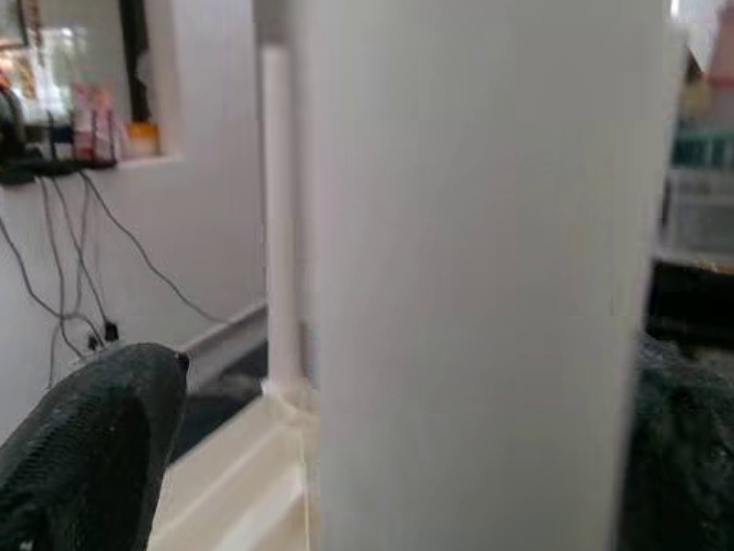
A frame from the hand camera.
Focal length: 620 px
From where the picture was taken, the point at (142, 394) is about 7.9 cm away.
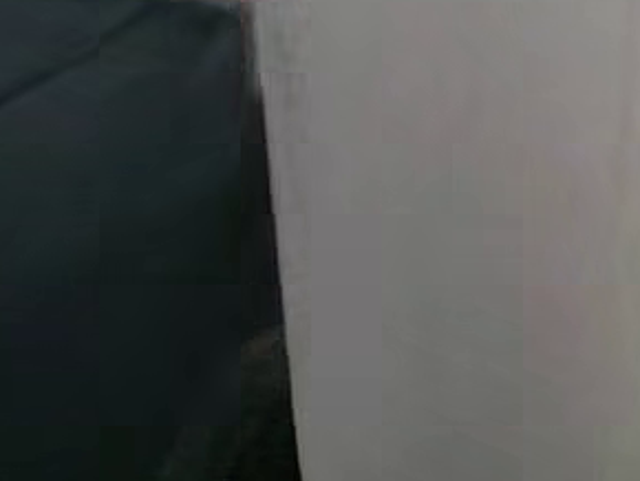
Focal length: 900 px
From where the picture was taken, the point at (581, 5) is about 5.2 cm away.
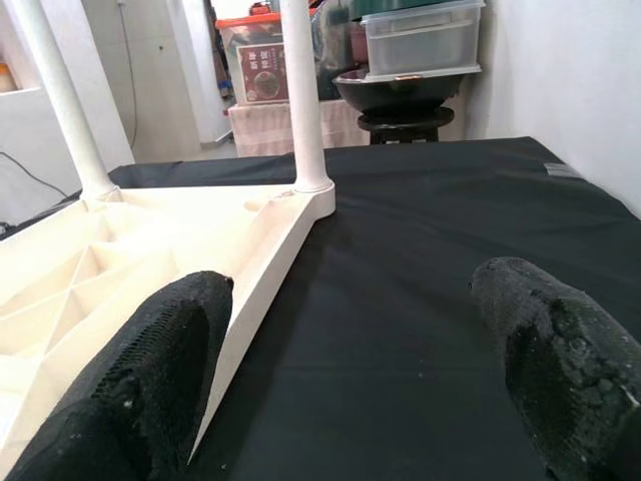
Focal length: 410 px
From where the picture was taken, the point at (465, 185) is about 52.4 cm away.
